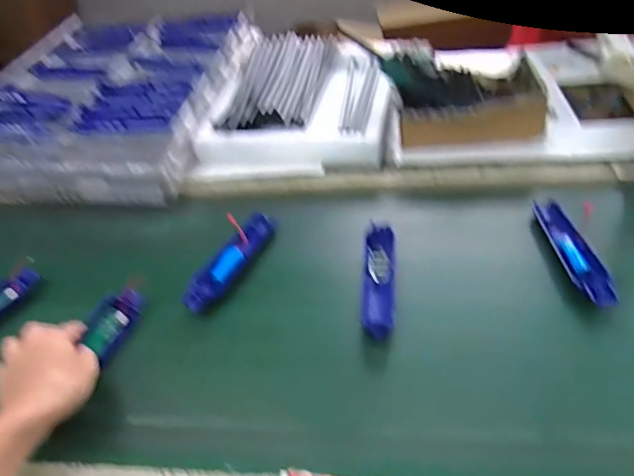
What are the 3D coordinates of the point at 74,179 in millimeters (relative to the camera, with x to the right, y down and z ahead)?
(-348, -84, 738)

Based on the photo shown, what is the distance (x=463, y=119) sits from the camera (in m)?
0.704

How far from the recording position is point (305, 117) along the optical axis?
833 millimetres

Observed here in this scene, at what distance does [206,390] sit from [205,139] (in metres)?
0.410

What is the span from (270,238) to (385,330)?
20.9 cm

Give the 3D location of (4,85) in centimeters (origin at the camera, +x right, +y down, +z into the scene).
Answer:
(-57.8, -28.2, 95.2)

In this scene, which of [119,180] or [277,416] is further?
[119,180]

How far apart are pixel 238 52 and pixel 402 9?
3.427 ft

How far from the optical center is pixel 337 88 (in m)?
0.898

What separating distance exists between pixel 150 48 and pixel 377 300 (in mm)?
815

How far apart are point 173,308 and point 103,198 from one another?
27.0cm

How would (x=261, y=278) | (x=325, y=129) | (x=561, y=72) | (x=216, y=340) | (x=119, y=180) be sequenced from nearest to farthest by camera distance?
1. (x=216, y=340)
2. (x=261, y=278)
3. (x=119, y=180)
4. (x=325, y=129)
5. (x=561, y=72)

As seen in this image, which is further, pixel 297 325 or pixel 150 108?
pixel 150 108

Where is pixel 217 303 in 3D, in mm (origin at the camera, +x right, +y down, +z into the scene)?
(-111, 73, 576)

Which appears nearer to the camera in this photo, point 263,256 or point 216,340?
point 216,340

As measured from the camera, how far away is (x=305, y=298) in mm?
609

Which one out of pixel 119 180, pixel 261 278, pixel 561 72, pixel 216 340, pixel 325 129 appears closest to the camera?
pixel 216 340

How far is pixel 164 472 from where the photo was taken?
0.435 m

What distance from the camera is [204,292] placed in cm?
57.7

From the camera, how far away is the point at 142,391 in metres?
0.487

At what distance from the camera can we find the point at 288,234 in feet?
2.219

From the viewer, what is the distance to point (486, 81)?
849mm

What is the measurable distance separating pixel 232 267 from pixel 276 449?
21.0 centimetres
